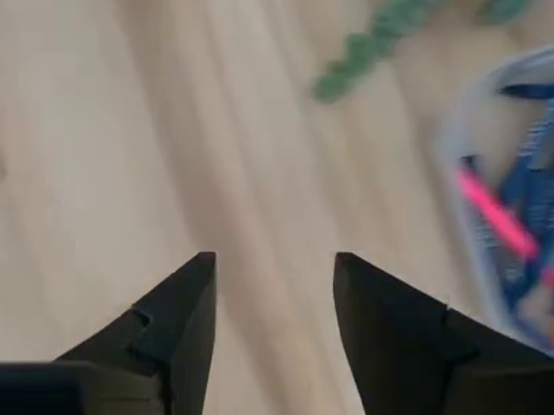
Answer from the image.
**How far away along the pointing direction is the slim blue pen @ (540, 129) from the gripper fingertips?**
Approx. 13.8cm.

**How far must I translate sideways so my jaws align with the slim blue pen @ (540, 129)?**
Something like 15.2cm right.

